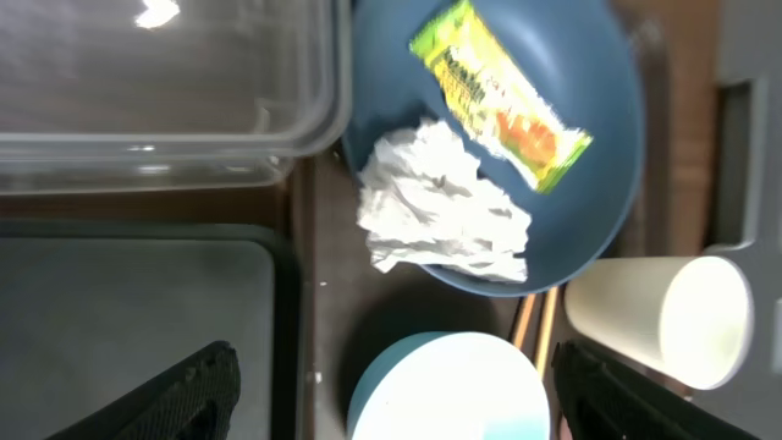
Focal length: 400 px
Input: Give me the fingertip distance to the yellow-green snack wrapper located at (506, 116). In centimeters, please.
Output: approx. 20.2 cm
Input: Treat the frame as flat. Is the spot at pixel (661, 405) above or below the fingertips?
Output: below
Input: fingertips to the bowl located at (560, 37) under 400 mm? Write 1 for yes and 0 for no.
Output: 1
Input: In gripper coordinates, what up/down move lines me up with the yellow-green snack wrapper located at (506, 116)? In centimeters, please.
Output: 2.0 cm up
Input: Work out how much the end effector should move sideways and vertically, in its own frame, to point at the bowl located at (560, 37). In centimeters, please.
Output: 10.9 cm right, 6.6 cm up
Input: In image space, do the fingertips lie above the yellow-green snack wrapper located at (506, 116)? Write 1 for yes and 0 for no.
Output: 0
